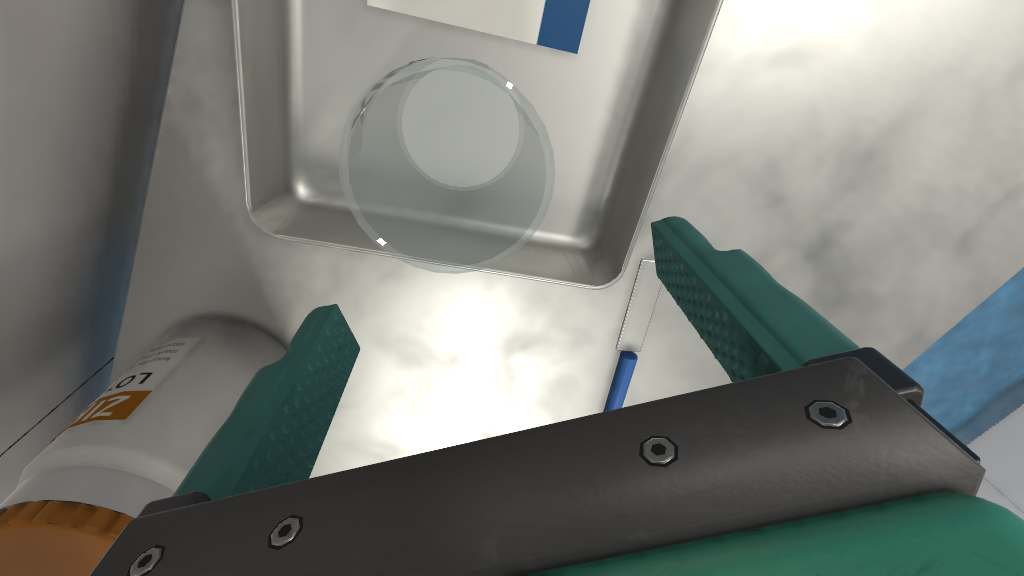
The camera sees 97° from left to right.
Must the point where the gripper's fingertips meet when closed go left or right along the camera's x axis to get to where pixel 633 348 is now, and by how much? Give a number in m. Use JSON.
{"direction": "right", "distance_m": 0.088}

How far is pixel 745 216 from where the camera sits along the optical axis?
0.272 metres

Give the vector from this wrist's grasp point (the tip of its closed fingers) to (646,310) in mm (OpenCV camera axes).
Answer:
(93, 15, 145)

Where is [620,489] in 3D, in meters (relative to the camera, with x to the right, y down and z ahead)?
(0.013, 0.024, 0.054)

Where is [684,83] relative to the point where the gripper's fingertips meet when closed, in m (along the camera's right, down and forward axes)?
(0.081, -0.090, 0.047)

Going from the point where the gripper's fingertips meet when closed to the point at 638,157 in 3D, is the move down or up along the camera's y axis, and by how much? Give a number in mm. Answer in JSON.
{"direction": "up", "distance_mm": 67}

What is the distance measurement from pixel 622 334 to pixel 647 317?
0.79 inches

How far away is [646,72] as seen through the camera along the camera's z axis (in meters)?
0.226

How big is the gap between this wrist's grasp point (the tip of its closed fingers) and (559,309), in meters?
0.149

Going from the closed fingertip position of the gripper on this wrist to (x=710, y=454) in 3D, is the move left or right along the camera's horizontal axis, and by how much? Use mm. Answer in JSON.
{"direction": "right", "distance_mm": 29}

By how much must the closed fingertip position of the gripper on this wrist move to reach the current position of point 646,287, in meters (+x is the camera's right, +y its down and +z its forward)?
(0.090, -0.001, 0.136)

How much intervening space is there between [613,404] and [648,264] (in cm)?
10.8

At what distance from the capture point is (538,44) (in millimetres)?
218

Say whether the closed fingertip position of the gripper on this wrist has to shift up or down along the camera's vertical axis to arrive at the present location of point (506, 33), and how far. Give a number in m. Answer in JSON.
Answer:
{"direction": "up", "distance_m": 0.121}

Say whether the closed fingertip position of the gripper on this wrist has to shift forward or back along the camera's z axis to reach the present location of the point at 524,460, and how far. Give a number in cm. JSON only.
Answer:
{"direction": "back", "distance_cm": 9.2}

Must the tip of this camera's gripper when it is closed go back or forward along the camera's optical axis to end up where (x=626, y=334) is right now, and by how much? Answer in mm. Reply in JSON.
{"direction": "forward", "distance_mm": 153}

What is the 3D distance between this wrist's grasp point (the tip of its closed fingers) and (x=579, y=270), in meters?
0.109

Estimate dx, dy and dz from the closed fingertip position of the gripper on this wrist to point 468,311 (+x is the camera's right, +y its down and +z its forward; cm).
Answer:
(-2.3, 1.5, 14.1)

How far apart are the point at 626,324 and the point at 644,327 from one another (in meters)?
0.013

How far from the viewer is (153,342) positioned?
293 mm
